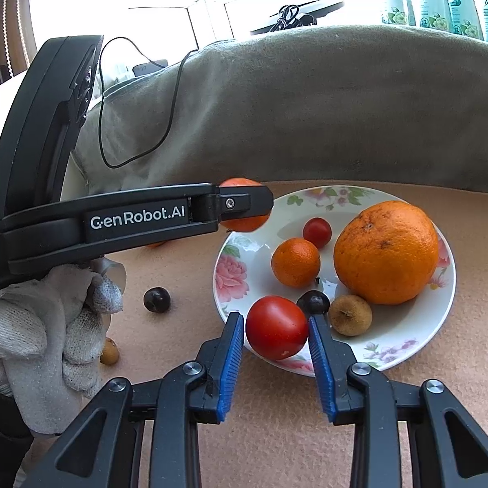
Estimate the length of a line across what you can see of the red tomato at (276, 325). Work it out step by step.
Real span: about 3.2 cm
Edges: (276, 296), (276, 361)
Span in the image = 361 - 296 = 65 px
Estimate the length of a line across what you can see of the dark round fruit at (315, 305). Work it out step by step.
Real span: about 1.9 cm
Edges: (305, 292), (323, 314)
Span in the image = sqrt((323 - 305)^2 + (314 - 292)^2) = 28 px
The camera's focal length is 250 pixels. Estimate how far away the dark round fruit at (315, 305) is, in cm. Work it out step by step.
Distance from the camera = focal length * real span / span in the image = 250 * 1.9 / 28 = 17.0 cm
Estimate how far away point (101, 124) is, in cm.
27.3
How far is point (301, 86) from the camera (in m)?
0.194
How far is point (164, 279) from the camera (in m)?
0.239
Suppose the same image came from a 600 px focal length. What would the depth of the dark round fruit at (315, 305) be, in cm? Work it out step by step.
Distance from the camera = focal length * real span / span in the image = 600 * 1.9 / 28 = 40.7 cm
